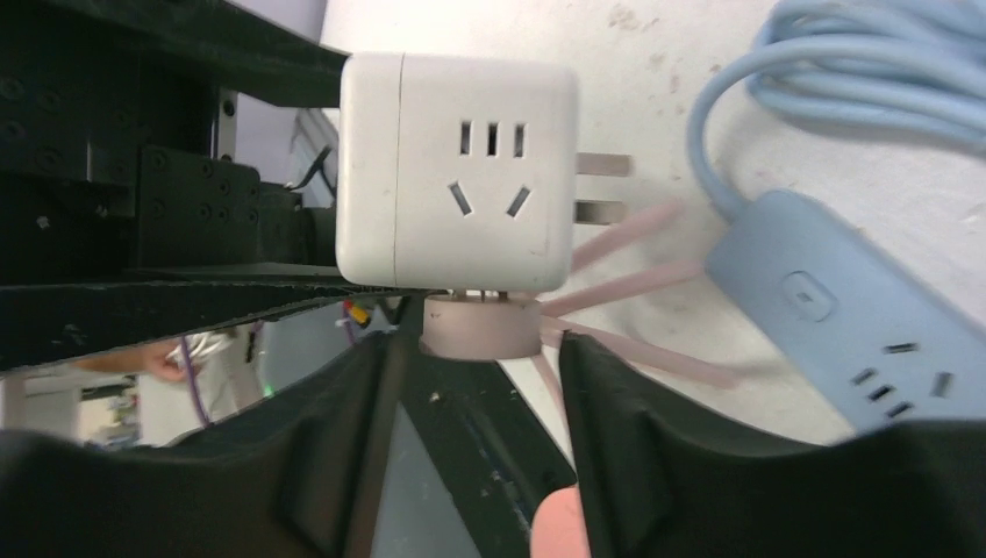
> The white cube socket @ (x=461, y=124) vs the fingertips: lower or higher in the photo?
higher
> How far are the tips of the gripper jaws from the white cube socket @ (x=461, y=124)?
6 cm
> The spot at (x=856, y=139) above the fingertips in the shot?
yes
